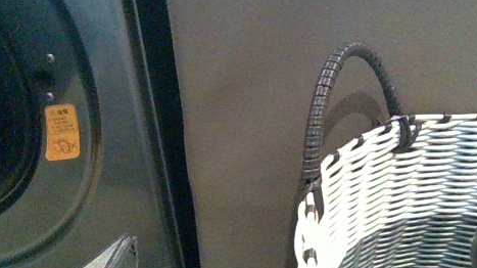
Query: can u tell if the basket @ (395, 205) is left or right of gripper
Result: Right.
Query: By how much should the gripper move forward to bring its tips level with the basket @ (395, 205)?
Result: 24.3 centimeters.
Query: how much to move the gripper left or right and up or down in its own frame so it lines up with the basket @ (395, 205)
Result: 12.4 centimeters right / 17.8 centimeters down.
